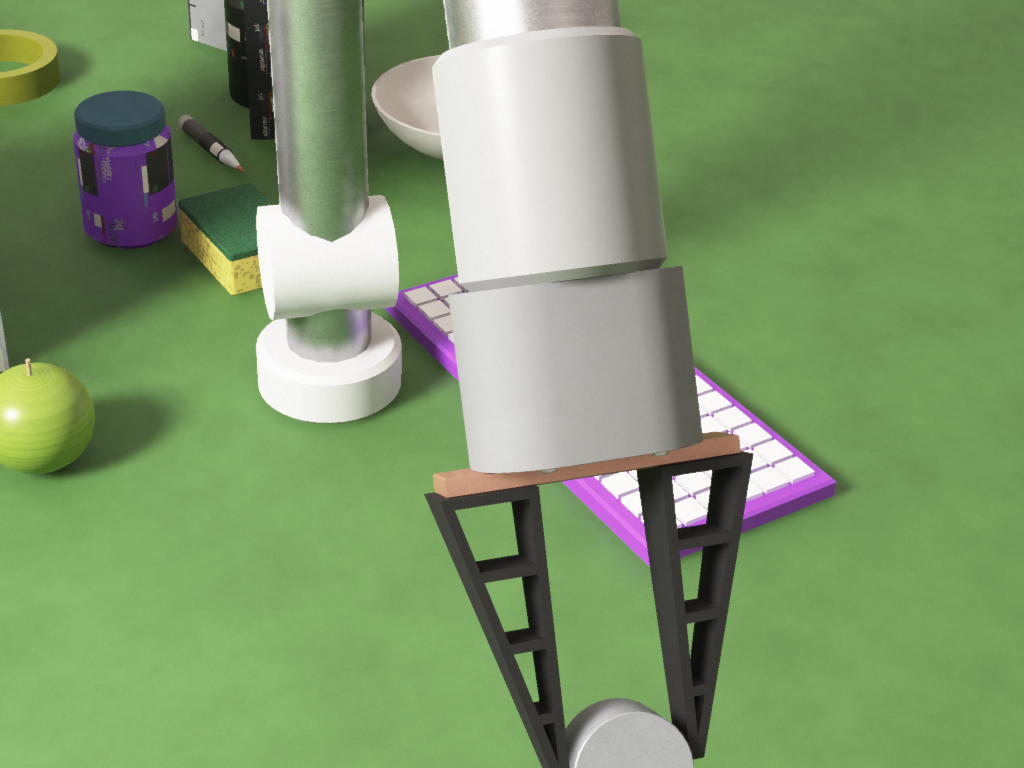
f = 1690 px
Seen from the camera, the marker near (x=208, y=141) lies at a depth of 129.0 cm.
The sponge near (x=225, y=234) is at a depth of 113.3 cm.
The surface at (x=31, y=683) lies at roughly 83.2 cm from the camera.
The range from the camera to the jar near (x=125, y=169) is 113.5 cm.
